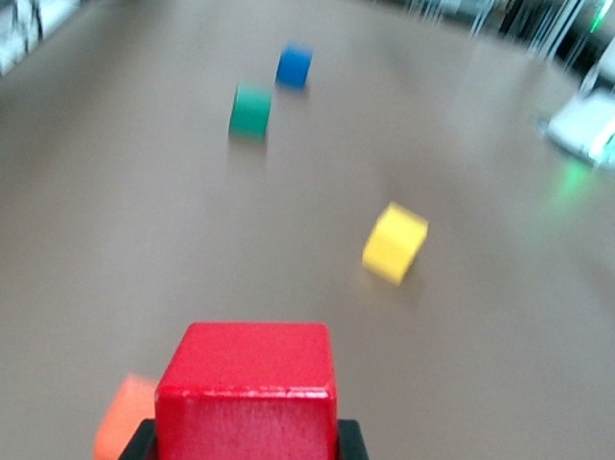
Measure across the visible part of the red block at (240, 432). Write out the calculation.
Real size ≈ 4.9 cm
Opposite edges: (158, 432), (336, 432)
Apparent size = 336 − 158 = 178 px
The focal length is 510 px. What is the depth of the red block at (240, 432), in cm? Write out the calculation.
Distance = focal length × real size ÷ apparent size = 510 × 4.9 ÷ 178 = 14.0 cm
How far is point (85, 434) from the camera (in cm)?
35.7
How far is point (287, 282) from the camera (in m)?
0.523
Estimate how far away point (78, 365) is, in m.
0.396
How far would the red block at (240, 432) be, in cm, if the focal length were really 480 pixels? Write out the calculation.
Distance = focal length × real size ÷ apparent size = 480 × 4.9 ÷ 178 = 13.2 cm
